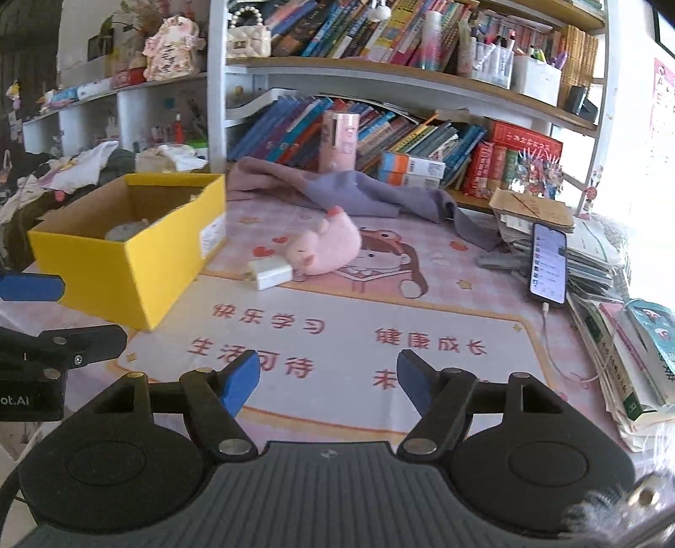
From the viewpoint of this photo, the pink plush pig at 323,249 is 16.3 inches away.
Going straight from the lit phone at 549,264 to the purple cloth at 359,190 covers 15.4 inches.
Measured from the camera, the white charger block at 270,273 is 15.7 inches away.
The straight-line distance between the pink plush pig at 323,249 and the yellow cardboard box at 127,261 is 9.6 inches.
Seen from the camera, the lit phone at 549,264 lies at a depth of 17.0 inches.
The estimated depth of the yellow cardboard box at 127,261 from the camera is 10.4 inches.
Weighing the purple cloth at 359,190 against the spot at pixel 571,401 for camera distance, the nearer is the spot at pixel 571,401.
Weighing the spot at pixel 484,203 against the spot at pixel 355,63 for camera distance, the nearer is the spot at pixel 355,63.
